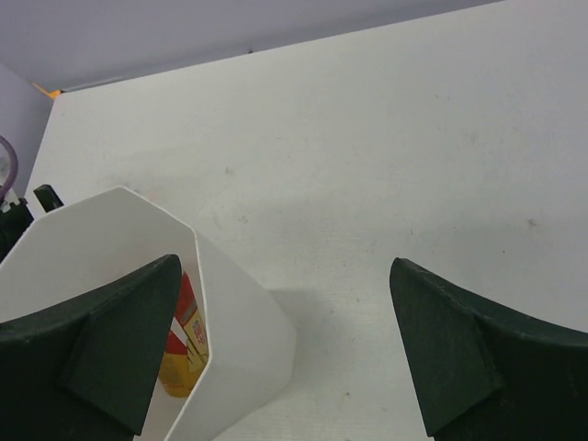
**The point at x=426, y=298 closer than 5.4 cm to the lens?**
no

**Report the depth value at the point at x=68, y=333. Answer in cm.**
Somewhere near 7.3 cm.

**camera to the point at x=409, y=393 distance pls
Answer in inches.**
16.5 in from the camera.

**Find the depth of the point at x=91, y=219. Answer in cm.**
About 31.6 cm from the camera.

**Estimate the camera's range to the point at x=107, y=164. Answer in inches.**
Somewhere near 27.8 in.

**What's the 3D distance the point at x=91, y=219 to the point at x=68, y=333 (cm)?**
Close to 27.7 cm.

